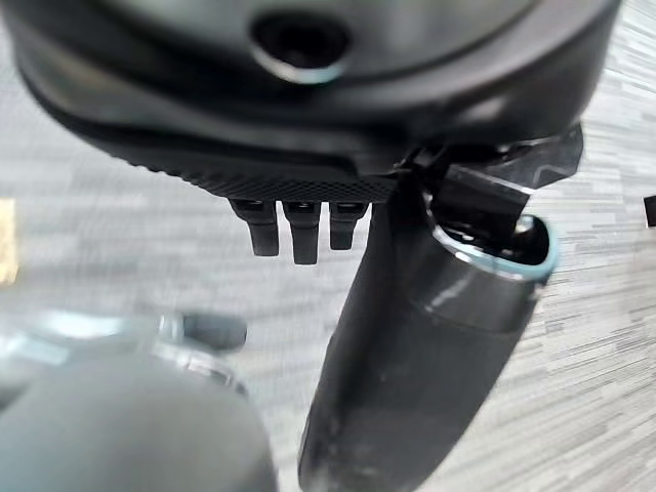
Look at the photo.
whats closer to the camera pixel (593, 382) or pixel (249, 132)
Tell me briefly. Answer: Of pixel (593, 382) and pixel (249, 132), the camera is closer to pixel (249, 132).
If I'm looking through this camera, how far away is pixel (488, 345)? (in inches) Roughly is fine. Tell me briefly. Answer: Along the camera's viewing axis, pixel (488, 345) is 3 inches out.
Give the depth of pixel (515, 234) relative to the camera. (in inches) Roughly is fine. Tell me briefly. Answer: Pixel (515, 234) is at a depth of 3 inches.
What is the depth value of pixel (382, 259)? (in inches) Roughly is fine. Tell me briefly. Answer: From where the picture was taken, pixel (382, 259) is about 3 inches away.
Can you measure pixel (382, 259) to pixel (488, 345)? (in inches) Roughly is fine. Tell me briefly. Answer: Pixel (382, 259) and pixel (488, 345) sit about 1 inch from each other.
